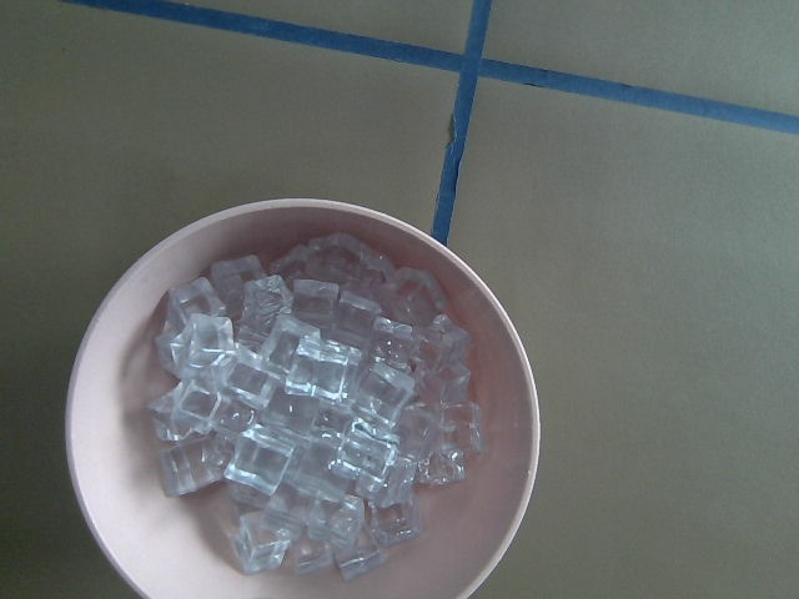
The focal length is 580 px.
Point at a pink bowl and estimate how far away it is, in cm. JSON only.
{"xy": [165, 543], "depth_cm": 28.0}
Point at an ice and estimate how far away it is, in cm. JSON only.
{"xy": [259, 548], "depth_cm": 29.6}
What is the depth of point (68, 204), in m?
0.336
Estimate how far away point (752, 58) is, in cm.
33.4
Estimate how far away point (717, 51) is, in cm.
33.4
